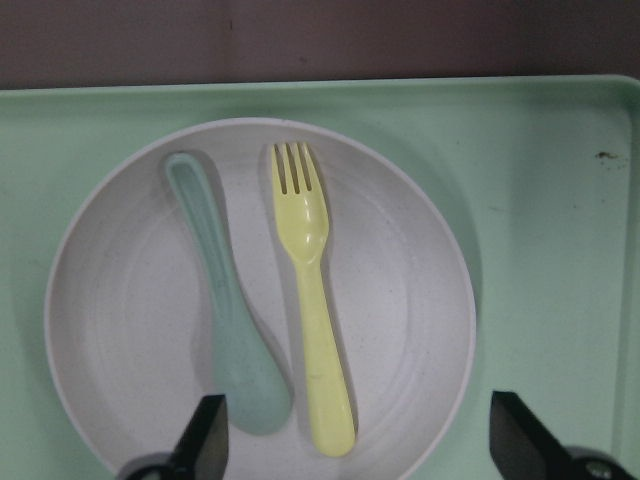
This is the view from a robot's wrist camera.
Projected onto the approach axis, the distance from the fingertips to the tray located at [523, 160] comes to 83 mm.
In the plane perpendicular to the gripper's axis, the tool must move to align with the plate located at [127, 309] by 110 mm left and 16 mm up.
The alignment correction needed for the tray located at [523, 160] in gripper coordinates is 88 mm right and 90 mm up.
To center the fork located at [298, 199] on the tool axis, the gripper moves 24 mm left and 71 mm up.
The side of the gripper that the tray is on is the right.
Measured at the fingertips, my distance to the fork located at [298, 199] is 99 mm.
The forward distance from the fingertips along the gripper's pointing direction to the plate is 73 mm.
